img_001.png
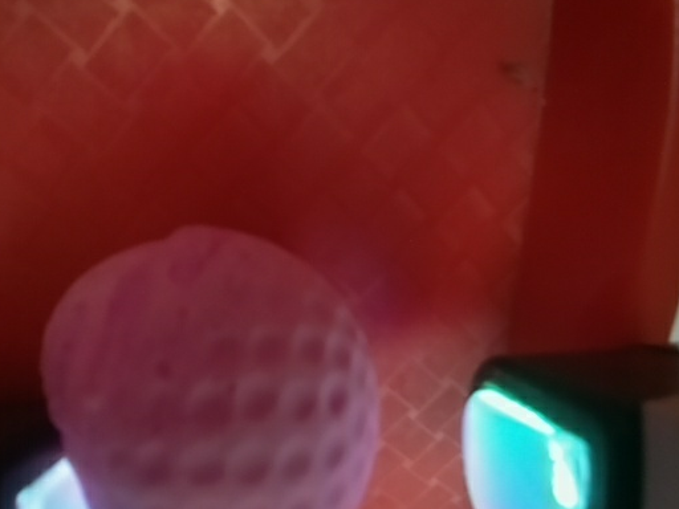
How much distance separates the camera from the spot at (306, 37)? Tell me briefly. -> 68 mm.
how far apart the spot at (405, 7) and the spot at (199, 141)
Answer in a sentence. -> They're about 39 mm apart.
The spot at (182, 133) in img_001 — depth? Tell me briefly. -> Around 66 mm.
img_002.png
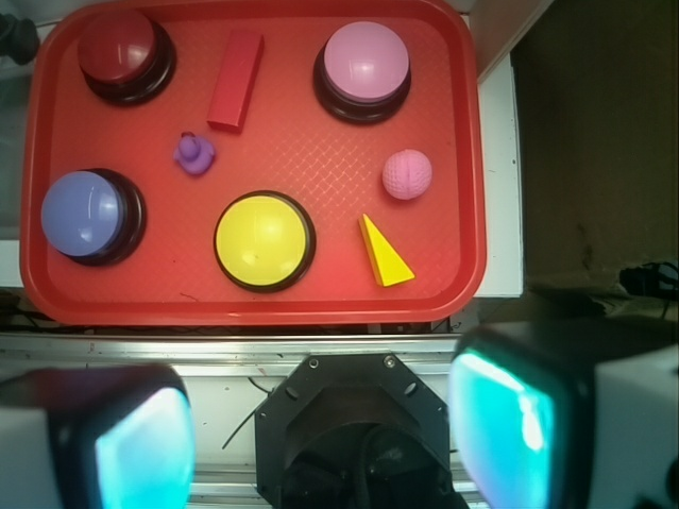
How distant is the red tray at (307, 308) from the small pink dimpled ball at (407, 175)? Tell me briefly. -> roughly 137 mm
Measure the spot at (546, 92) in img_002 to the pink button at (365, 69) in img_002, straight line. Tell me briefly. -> Straight line: 183 mm.
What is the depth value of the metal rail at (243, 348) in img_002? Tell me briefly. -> Close to 296 mm.
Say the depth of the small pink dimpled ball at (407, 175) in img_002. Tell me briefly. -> 280 mm or so.
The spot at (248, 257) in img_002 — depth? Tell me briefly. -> Close to 270 mm.
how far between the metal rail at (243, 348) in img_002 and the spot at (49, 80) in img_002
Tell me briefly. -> Roughly 310 mm.
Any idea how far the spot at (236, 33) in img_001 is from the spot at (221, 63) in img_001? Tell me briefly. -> Roughly 5 mm in a straight line.
